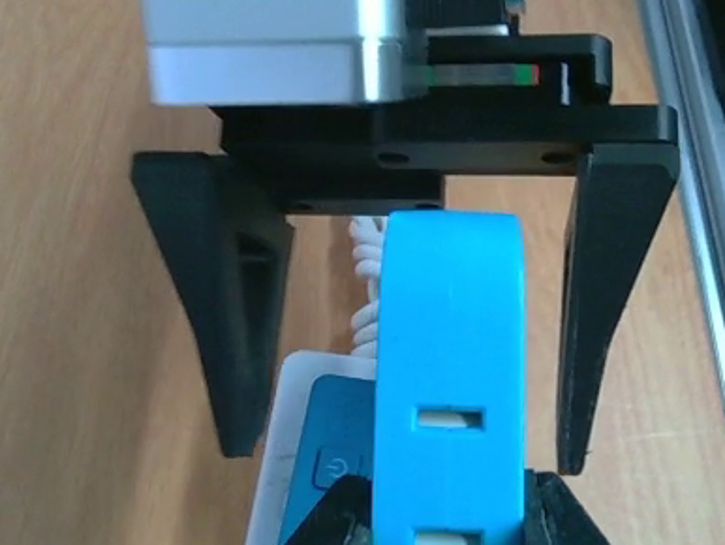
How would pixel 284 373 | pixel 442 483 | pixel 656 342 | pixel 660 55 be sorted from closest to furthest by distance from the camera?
1. pixel 442 483
2. pixel 284 373
3. pixel 656 342
4. pixel 660 55

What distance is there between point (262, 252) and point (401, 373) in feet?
0.473

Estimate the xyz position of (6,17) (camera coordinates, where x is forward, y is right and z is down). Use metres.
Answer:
(0.432, -0.199, -0.144)

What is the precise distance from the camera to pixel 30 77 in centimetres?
41.1

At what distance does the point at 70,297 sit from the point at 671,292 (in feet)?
0.930

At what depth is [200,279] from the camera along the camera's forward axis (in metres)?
0.182

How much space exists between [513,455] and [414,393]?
0.041 feet

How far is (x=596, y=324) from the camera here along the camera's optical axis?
163mm

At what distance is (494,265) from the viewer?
82mm

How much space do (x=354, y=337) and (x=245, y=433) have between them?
0.437ft

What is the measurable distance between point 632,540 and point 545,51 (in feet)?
0.716

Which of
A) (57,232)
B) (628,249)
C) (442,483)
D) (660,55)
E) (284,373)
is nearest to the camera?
(442,483)

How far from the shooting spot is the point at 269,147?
0.648ft

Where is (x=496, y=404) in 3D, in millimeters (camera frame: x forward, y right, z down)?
(79, 15, 14)

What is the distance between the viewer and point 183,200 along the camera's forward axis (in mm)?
179

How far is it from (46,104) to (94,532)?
0.224 m

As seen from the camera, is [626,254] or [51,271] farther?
[51,271]

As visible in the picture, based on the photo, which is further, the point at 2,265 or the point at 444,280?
the point at 2,265

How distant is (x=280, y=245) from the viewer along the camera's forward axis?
0.730ft

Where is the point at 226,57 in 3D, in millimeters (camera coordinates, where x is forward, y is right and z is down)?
(114, -21, -33)

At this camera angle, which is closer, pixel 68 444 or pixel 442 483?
pixel 442 483

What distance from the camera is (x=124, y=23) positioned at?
0.431m

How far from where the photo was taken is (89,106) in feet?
1.318
